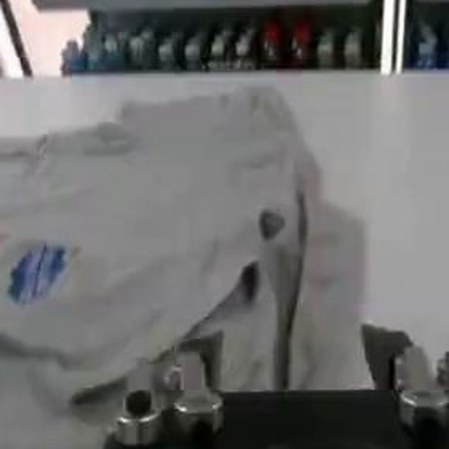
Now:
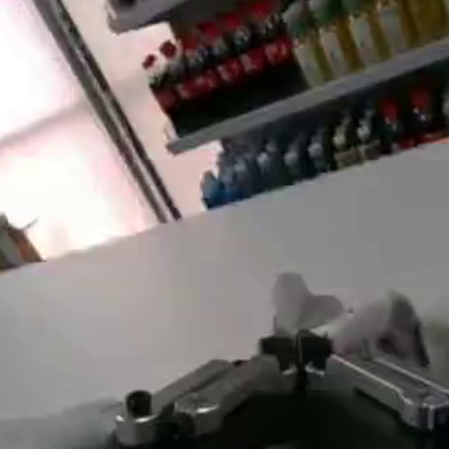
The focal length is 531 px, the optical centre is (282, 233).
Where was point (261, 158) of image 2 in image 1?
[134, 43]
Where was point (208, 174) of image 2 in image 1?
[71, 44]
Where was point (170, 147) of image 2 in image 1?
[35, 0]
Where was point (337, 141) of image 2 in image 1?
[215, 50]
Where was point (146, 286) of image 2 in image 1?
[34, 130]
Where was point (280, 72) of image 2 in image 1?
out of view
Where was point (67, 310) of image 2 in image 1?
out of view
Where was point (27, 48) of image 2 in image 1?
out of view
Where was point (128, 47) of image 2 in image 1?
out of view
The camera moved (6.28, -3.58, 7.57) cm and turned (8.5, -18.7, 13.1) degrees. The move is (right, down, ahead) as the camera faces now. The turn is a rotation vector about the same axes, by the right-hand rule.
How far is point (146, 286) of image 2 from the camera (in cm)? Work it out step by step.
In image 1: (34, 130)
Lens distortion: small
With the camera's turn undone = (34, 130) rotated by (-8.5, 18.7, -13.1) degrees = (217, 250)
Parallax in x = 217 - 146 = 71 px
Pixels from centre = 217 - 282 = -65 px
Depth = (focal length * move right - pixels from centre * move ahead) / parallax = (531 * 6.28 - (-65) * 7.57) / 71 = (3334.68 - (-492.05)) / 71 = 3826.73 / 71 = 53.9 cm
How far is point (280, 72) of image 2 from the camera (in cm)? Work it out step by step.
In image 1: out of view, so can't triangulate
Depth ≈ 136.7 cm
